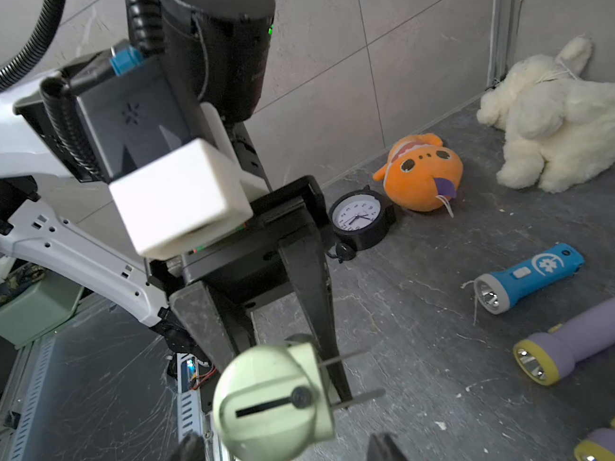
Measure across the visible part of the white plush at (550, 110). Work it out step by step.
Physical size ≈ 20.9 cm
Edge pixels: (520, 61), (592, 177)
Size in the image = √((592 - 520)² + (177 - 61)²) = 137 px
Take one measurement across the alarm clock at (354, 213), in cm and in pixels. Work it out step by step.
Physical size ≈ 11.0 cm
Edge pixels: (344, 194), (373, 246)
Size in the image = √((373 - 344)² + (246 - 194)²) = 60 px
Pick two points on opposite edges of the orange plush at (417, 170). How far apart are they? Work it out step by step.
Physical size ≈ 11.3 cm
Edge pixels: (386, 163), (459, 180)
Size in the image = √((459 - 386)² + (180 - 163)²) = 75 px
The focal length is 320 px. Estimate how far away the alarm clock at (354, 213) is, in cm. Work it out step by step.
Distance from the camera = focal length × physical size / size in the image = 320 × 11.0 / 60 = 58.7 cm
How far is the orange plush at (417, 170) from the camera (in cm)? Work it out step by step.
Distance from the camera = focal length × physical size / size in the image = 320 × 11.3 / 75 = 48.2 cm
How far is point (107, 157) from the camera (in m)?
0.08
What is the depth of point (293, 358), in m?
0.10
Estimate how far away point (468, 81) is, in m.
0.72
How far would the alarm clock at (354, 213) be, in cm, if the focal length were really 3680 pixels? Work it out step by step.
Distance from the camera = focal length × physical size / size in the image = 3680 × 11.0 / 60 = 674.7 cm
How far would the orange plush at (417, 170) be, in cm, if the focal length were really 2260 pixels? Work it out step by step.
Distance from the camera = focal length × physical size / size in the image = 2260 × 11.3 / 75 = 340.5 cm
